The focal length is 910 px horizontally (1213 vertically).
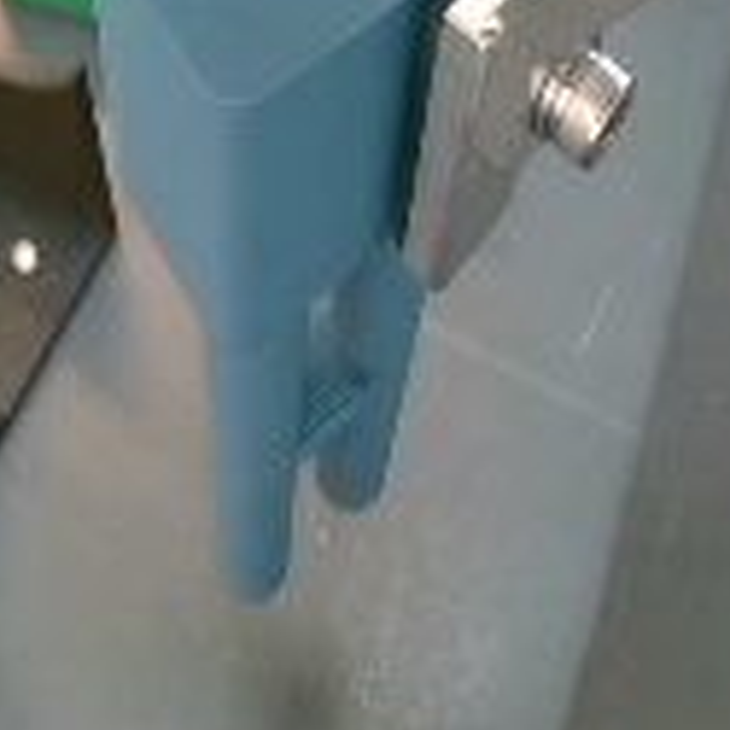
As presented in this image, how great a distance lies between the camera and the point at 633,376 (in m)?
0.353

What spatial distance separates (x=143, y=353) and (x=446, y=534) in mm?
123

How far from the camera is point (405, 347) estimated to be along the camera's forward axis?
7.78 inches

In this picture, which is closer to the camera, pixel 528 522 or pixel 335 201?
pixel 335 201

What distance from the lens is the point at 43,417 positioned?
331 millimetres

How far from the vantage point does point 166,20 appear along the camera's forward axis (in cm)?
10.7

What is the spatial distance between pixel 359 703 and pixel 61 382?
0.140 metres

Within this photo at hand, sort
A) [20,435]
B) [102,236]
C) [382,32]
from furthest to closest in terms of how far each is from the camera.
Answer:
[102,236] > [20,435] > [382,32]

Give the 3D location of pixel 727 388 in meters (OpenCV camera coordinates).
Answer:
(0.118, 0.005, 0.318)

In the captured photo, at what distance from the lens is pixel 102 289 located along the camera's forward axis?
35.4 centimetres

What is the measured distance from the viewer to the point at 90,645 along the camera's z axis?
0.986 feet

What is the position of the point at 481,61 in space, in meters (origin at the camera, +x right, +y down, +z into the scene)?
(0.014, -0.027, 0.108)

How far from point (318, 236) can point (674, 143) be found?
30.2cm

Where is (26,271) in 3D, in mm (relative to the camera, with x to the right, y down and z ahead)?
(-134, -27, 347)

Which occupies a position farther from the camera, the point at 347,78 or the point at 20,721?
the point at 20,721

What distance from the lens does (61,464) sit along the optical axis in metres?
0.325

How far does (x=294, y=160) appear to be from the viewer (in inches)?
4.65

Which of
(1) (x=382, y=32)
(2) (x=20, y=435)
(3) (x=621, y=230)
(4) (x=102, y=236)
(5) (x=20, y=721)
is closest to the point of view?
(1) (x=382, y=32)

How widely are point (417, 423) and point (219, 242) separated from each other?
22.1cm

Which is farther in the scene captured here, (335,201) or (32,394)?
(32,394)

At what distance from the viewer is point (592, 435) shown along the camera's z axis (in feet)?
1.124

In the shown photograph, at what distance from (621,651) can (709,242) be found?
0.432 ft

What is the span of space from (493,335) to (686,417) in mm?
70
